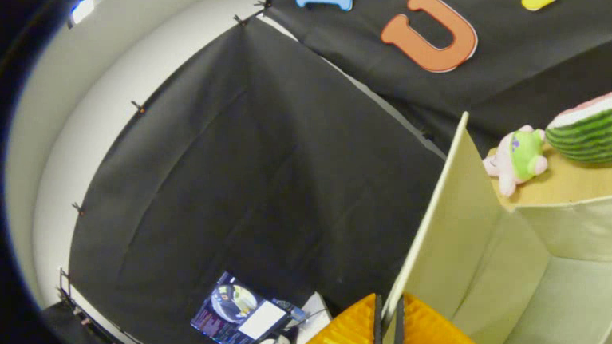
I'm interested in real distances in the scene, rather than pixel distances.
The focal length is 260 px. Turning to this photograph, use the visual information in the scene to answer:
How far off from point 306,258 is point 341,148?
60.9 cm

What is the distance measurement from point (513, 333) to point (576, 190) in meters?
0.375

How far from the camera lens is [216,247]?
46.38 inches

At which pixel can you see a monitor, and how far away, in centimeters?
[239,315], 90.8 centimeters

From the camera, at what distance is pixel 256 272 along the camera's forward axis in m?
1.151

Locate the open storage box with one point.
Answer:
[590, 275]

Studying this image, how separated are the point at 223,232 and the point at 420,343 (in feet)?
4.039

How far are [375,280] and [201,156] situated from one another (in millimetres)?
1103

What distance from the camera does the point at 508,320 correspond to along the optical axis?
246 mm

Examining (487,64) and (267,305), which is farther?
(267,305)

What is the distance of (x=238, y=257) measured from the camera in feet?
3.831

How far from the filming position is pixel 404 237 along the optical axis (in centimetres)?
108.9

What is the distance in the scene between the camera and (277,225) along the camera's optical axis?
119.4cm

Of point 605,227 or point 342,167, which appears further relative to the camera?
point 342,167

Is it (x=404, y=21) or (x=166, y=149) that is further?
(x=166, y=149)

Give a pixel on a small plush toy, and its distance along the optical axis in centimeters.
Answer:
[518,156], 48.0 centimeters

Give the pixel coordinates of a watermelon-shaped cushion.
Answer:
(606, 127)

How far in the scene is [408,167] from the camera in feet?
3.739

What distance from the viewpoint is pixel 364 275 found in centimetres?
109.2

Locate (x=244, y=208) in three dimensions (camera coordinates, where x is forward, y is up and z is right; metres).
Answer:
(1.220, -0.188, -0.300)

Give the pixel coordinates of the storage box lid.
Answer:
(453, 235)

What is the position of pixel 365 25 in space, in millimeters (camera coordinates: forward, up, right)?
(1013, 783, 203)
